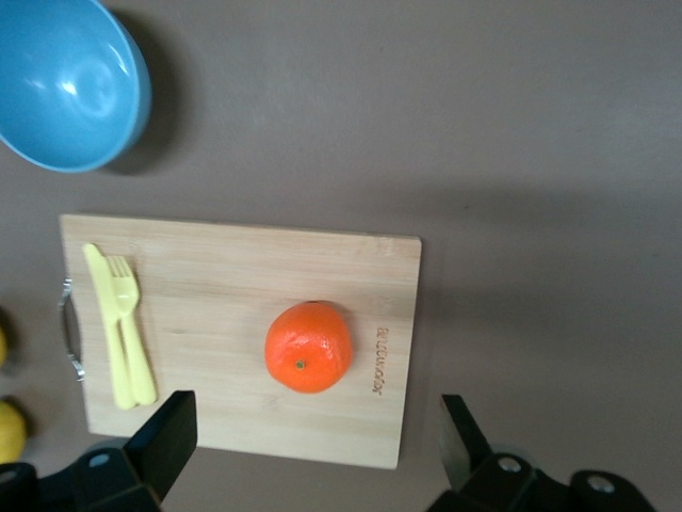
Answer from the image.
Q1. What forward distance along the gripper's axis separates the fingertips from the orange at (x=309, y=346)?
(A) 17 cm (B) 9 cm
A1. A

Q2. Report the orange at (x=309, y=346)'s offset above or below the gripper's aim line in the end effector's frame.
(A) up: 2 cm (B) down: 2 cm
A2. B

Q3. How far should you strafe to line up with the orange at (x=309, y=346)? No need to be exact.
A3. Left: 2 cm

